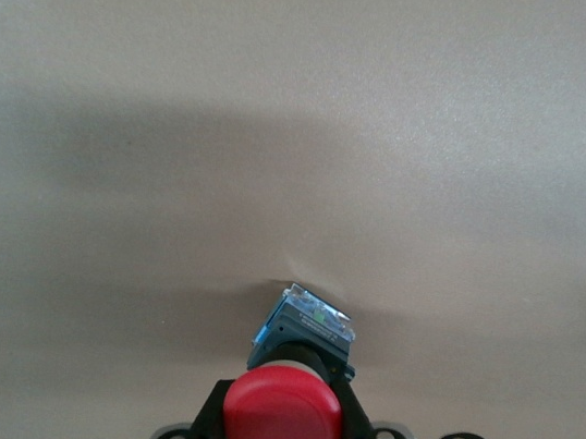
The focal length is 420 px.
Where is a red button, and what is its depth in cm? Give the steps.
Position in the image: (282, 414)
Edge pixels: (224, 420), (341, 420)
Size in the image = 341 - 224 = 117 px
Physical size: about 3.7 cm
Depth = focal length * physical size / size in the image = 420 * 3.7 / 117 = 13.3 cm
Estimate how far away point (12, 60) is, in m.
0.172
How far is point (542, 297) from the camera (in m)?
0.209
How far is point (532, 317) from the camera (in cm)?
21.2
